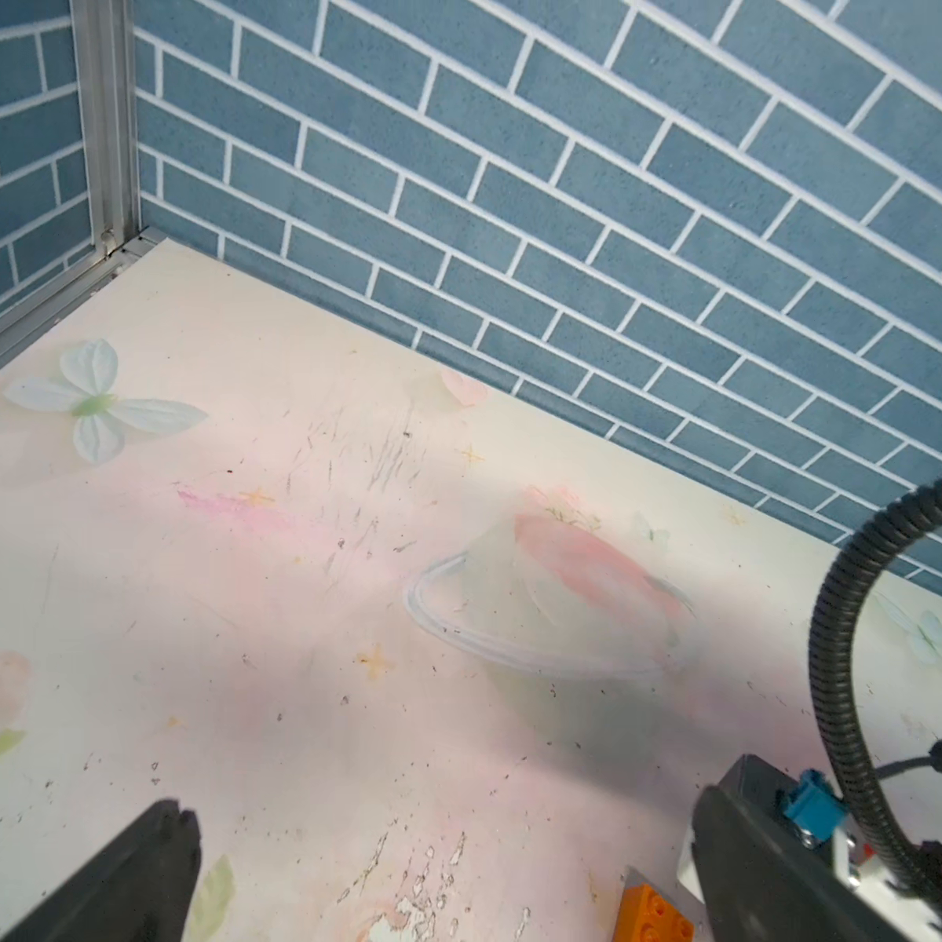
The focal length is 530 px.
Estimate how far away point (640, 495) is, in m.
0.54
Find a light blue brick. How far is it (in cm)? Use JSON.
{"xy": [469, 109], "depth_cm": 42.5}
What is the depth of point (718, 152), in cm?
41.8
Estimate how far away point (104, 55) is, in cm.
41.0
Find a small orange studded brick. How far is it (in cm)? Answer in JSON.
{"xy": [641, 910], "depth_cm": 27.8}
